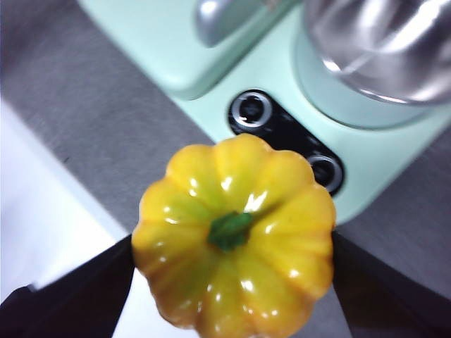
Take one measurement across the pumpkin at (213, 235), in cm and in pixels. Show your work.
Actual size: about 6.9 cm
Endpoints: (132, 235), (330, 235)
Size in the image = 330 - 132 = 198 px
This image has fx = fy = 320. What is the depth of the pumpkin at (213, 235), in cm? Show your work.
Depth = focal length * actual size / size in the image = 320 * 6.9 / 198 = 11.2 cm
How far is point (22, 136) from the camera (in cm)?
39.5
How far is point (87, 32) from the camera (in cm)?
39.9
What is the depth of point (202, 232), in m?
0.109
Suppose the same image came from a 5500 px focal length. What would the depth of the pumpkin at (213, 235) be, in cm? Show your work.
Depth = focal length * actual size / size in the image = 5500 * 6.9 / 198 = 191.7 cm
